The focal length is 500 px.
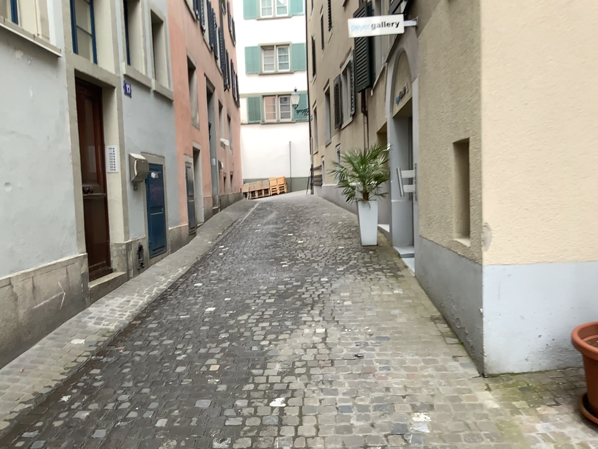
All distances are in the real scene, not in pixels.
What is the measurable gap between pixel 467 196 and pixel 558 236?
0.61 metres

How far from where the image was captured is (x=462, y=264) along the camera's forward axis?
3.50 m

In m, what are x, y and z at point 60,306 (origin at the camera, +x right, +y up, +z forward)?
(-2.04, -0.71, 4.34)

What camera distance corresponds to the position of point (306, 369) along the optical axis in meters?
3.39

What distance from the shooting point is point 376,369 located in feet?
11.0

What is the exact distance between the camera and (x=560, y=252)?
3.15 metres

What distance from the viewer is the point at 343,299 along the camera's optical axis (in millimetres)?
4980

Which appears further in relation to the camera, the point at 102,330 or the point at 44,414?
the point at 102,330

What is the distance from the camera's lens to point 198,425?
2.74 metres

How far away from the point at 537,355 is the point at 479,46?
1.98 m

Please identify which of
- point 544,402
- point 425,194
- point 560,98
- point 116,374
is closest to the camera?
point 544,402

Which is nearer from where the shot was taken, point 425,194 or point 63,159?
point 63,159

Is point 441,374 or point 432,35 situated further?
point 432,35

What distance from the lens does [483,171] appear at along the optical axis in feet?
10.0

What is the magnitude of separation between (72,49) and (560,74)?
4.23m

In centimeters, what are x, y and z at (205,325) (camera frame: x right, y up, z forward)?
(-79, -90, 443)

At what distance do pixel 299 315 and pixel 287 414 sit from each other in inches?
67.9

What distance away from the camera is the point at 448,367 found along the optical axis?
3.33m

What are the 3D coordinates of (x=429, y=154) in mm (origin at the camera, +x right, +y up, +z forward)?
(1249, 646, 4555)

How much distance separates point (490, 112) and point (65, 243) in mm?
3666

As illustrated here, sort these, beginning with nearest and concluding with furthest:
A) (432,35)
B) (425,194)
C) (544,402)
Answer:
(544,402) → (432,35) → (425,194)

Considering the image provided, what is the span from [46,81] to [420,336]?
3.74 metres

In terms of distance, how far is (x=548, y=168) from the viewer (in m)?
3.09
